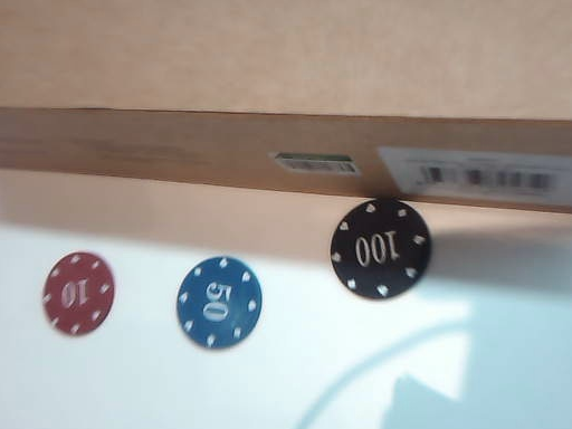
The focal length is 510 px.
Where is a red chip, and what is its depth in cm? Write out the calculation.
Position in the image: (77, 292)
Endpoints: (78, 251), (78, 335)
Span in pixels = 335 - 251 = 84 px
Physical span: about 3.8 cm
Depth = focal length * physical span / span in pixels = 510 * 3.8 / 84 = 23.1 cm
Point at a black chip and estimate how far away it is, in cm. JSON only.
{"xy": [379, 248], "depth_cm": 18.8}
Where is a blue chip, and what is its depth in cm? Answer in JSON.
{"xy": [219, 302], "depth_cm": 20.5}
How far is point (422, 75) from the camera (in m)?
0.12
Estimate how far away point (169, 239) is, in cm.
21.8
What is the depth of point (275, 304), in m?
0.20
